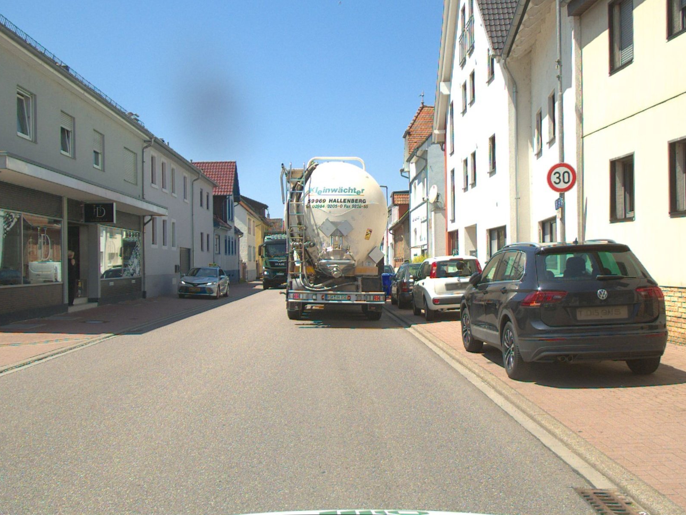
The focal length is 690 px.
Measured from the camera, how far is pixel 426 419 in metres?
6.65

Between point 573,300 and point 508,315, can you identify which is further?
point 508,315

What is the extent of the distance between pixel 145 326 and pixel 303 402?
11.3m

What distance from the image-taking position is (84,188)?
64.4 feet

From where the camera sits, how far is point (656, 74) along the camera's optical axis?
456 inches

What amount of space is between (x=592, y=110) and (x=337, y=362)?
7.58 m

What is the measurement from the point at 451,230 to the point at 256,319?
50.3 ft

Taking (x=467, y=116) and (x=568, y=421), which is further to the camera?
(x=467, y=116)

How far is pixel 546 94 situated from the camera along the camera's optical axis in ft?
58.6

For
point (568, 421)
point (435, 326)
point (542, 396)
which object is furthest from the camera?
point (435, 326)

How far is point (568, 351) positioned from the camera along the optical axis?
25.9 ft

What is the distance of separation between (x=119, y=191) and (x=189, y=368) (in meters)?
14.5

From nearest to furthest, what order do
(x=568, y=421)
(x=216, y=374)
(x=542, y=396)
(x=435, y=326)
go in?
(x=568, y=421), (x=542, y=396), (x=216, y=374), (x=435, y=326)

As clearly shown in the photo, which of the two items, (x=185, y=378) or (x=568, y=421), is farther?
(x=185, y=378)

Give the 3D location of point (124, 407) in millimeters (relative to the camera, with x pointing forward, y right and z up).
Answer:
(7205, -2282, -1488)

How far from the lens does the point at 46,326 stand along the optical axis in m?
17.0

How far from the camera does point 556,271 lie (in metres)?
8.06

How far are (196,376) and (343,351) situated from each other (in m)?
3.13

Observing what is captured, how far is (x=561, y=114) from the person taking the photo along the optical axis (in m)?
15.9

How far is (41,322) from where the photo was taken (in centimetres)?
1798

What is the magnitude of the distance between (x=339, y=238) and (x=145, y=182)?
55.8 ft

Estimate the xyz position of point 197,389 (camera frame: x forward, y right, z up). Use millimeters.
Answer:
(8087, -1700, -1474)

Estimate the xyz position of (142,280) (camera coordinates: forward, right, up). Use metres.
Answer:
(29.81, -8.63, -0.96)
